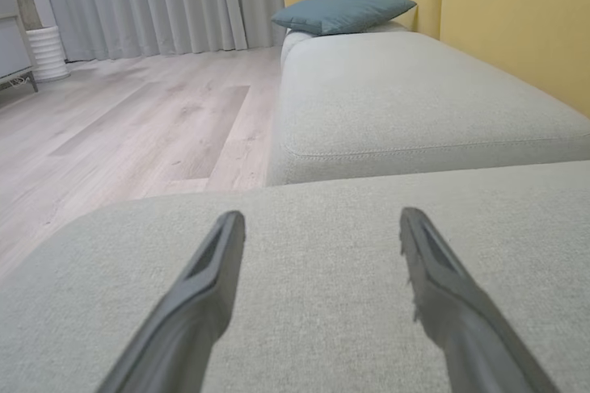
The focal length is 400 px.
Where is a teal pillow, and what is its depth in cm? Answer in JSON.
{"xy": [347, 11], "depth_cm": 159.7}
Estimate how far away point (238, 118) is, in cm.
184.0
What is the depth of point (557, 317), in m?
0.245
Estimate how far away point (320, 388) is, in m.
0.219
